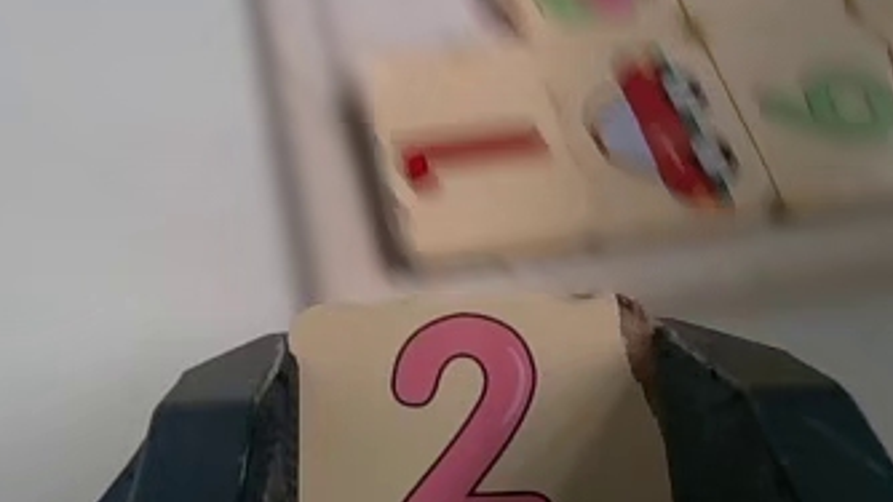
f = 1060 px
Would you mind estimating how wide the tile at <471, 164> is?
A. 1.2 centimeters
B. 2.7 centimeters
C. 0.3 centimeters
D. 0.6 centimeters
B.
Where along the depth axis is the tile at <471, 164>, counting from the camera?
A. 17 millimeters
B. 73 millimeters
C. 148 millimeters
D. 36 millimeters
C.
